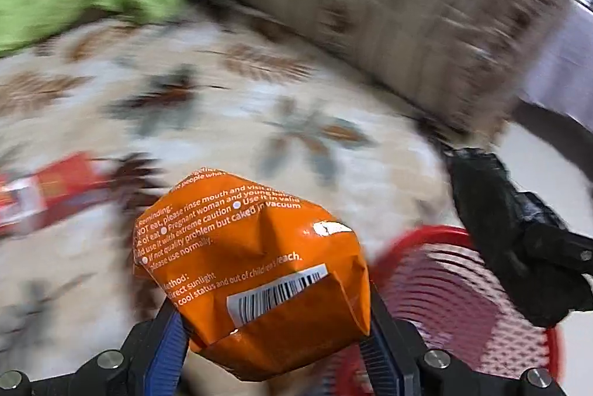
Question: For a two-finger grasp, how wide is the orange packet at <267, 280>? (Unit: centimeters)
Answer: 4.9 centimeters

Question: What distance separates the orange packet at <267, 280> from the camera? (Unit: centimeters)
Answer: 8.7 centimeters

